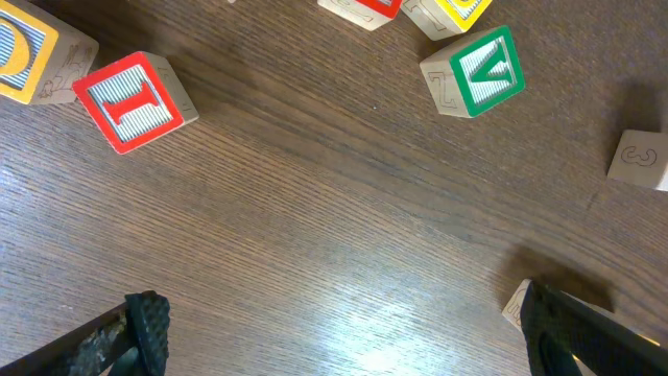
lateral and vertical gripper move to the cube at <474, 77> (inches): 2.5 to the right; 2.0 up
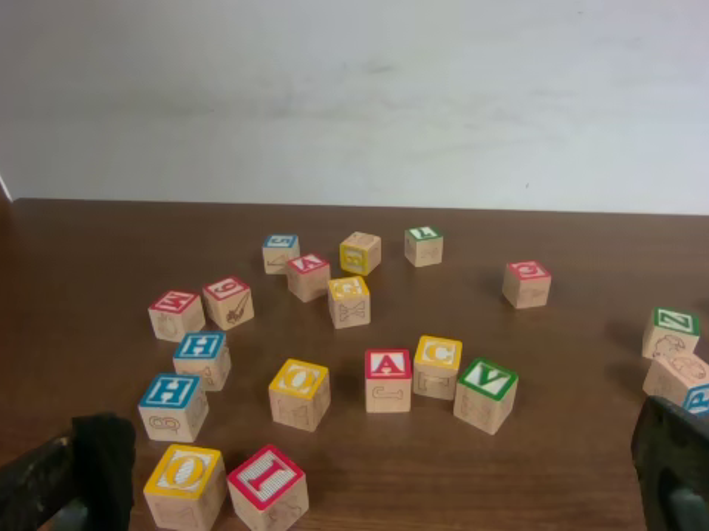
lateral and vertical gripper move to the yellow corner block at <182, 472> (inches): 3.8 to the left; 5.3 down
